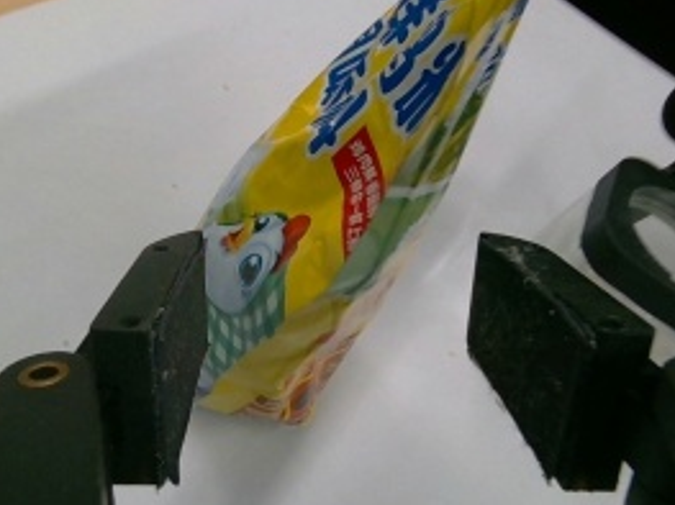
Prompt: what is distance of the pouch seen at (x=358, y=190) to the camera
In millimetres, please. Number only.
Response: 128

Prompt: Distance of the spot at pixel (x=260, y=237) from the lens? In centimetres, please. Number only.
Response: 12.8

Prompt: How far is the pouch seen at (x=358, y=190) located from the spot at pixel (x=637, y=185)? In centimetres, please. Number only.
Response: 17.7

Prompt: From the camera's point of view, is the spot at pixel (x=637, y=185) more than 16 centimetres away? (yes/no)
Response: Yes

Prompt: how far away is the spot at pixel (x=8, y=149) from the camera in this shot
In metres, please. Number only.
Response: 0.235

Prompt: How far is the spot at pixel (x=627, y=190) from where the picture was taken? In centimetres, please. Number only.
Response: 24.9

